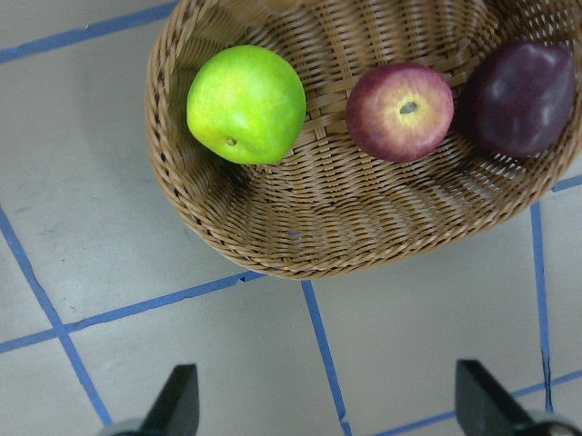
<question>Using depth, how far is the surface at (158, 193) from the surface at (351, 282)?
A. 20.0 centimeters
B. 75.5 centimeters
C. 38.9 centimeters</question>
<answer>A</answer>
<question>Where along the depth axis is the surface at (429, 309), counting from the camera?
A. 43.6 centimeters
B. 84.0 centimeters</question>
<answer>A</answer>
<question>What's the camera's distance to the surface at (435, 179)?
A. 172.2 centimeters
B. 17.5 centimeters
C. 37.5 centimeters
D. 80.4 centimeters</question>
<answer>C</answer>
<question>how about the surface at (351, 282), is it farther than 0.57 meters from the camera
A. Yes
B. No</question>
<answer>B</answer>
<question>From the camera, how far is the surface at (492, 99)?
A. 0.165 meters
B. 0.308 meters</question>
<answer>B</answer>
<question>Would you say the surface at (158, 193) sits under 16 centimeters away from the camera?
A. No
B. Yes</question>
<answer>A</answer>
